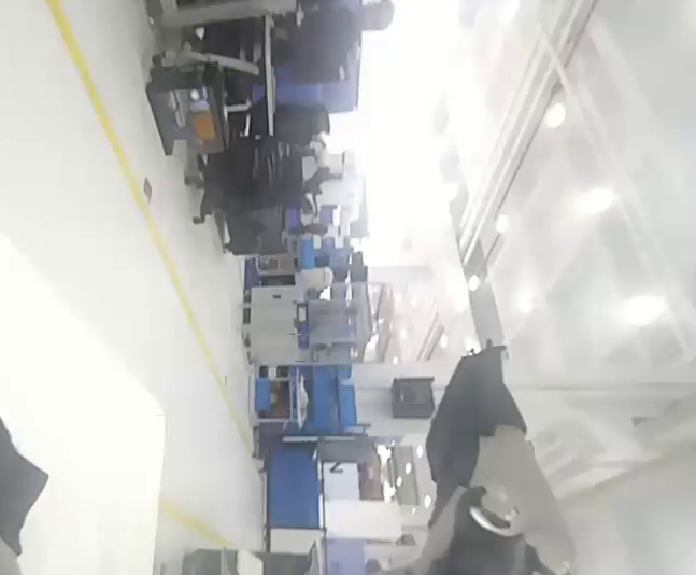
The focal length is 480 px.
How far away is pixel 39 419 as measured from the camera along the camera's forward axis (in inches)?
17.18

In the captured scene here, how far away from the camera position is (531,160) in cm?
649.9

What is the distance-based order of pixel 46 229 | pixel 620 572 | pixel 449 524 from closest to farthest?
1. pixel 449 524
2. pixel 46 229
3. pixel 620 572

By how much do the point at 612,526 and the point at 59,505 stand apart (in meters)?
6.322

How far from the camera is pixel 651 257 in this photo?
5.320 metres

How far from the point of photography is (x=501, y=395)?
11.6 cm

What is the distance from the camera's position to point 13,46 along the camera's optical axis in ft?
4.983

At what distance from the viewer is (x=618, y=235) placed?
224.43 inches

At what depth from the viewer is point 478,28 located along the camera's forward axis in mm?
5990

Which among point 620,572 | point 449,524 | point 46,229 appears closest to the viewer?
point 449,524

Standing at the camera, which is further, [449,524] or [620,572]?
[620,572]

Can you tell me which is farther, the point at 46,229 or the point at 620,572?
the point at 620,572

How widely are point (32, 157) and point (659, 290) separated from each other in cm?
531.5

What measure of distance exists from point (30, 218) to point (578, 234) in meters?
5.800

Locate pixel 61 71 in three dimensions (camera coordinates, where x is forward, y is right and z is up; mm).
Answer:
(1871, -1203, 905)

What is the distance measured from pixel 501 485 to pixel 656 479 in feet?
19.849

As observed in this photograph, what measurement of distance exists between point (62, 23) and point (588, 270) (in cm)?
559.2

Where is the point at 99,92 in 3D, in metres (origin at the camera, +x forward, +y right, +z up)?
(2.153, -1.188, 0.925)

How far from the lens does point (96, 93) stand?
213.7 centimetres

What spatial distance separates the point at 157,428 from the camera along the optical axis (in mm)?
835

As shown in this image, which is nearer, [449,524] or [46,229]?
[449,524]

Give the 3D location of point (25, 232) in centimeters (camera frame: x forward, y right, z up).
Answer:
(147.1, -112.4, 20.0)

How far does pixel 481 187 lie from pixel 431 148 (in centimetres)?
82.2
